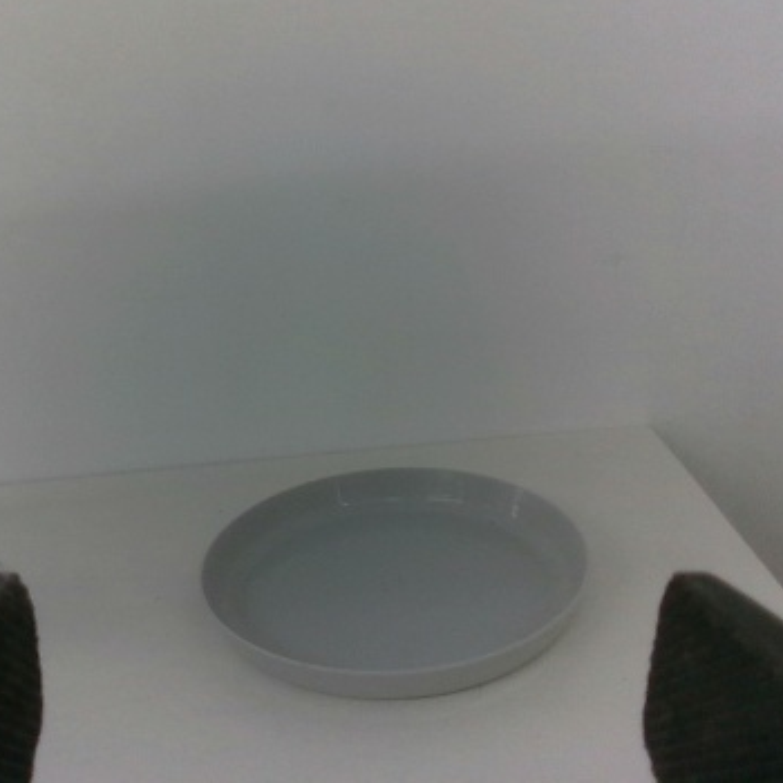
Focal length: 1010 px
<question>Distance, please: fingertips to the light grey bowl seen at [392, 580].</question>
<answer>0.396 meters</answer>
